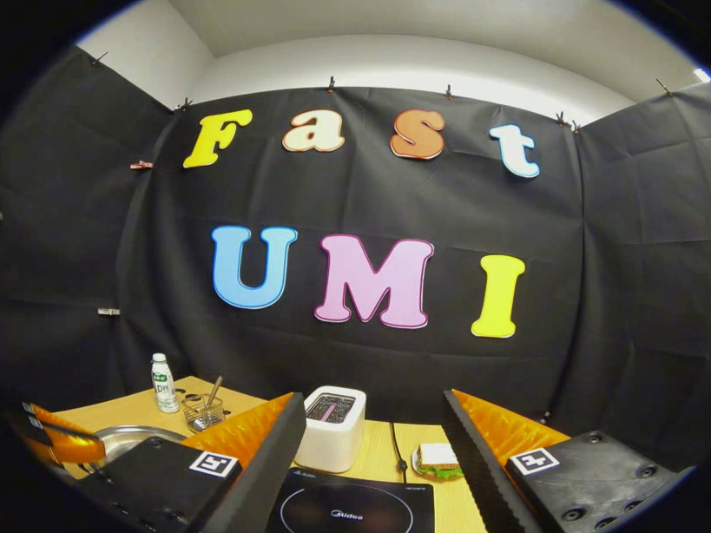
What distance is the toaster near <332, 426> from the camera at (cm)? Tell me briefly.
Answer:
About 44.4 centimeters.
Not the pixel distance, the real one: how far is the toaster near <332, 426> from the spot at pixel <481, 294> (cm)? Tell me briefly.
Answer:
About 66.3 centimeters.
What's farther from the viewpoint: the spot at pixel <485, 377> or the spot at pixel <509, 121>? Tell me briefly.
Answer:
The spot at pixel <509, 121> lies farther out.
